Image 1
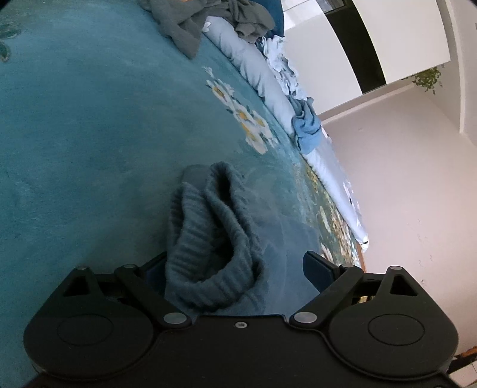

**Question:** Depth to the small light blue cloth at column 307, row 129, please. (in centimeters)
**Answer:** Around 56.7 cm.

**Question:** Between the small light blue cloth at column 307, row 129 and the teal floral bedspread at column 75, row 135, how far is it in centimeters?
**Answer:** approx 56.0 cm

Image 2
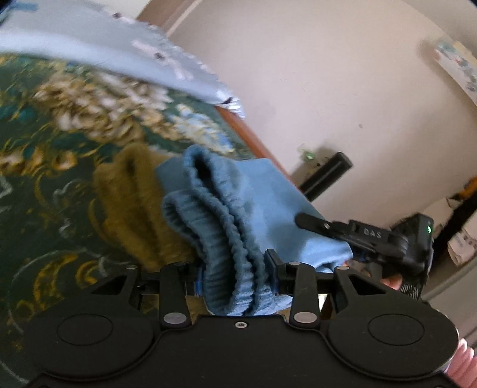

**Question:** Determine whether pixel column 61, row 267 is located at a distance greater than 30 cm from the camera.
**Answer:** no

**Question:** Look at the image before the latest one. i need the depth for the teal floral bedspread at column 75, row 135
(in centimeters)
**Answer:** Approximately 10.8 cm.

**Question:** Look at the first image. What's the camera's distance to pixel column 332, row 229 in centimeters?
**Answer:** The camera is 63.7 cm from pixel column 332, row 229.

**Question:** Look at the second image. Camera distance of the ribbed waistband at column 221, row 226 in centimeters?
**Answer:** About 12.7 cm.

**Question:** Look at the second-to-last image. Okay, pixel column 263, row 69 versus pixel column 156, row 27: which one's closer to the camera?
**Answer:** Pixel column 156, row 27, by the look of it.

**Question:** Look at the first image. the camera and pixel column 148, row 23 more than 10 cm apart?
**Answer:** yes

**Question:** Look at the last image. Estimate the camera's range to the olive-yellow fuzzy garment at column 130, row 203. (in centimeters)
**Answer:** Around 18.1 cm.

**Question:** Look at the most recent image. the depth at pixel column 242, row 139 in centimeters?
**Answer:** Roughly 69.4 cm from the viewpoint.

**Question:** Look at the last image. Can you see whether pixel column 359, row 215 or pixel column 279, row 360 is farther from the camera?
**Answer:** Pixel column 359, row 215 is more distant.

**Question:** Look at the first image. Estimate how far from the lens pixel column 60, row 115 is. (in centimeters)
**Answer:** Looks like 9.9 cm.

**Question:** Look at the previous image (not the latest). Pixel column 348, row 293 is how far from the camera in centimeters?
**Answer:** It's 7.2 cm away.

